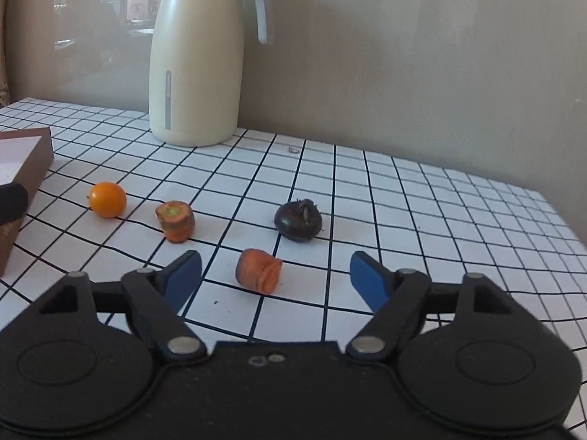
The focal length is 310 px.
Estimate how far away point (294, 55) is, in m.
0.463
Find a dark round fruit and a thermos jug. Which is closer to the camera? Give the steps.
Dark round fruit: pixel (298, 220), depth ~ 27.0 cm
Thermos jug: pixel (193, 57), depth ~ 35.8 cm
Comparison: 27.0 < 35.8
Closer: dark round fruit
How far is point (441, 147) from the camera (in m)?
0.484
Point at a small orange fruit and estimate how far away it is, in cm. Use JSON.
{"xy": [107, 199], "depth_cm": 25.4}
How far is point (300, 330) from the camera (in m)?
0.196
